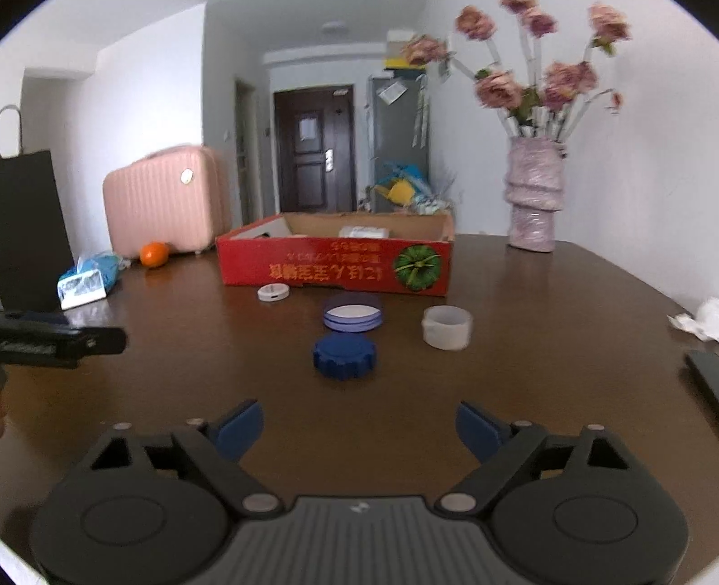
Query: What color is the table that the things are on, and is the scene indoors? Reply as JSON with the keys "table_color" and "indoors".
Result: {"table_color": "dark brown", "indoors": true}
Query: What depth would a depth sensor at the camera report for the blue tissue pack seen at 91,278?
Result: Roughly 457mm
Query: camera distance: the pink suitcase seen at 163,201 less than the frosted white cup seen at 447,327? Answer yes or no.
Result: No
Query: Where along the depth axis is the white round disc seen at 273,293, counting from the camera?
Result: Roughly 423mm
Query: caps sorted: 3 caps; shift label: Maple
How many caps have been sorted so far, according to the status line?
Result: 3 caps
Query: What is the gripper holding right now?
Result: Nothing
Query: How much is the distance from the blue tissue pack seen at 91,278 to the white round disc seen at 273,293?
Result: Roughly 368mm
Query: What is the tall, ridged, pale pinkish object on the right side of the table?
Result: A vase of flowers
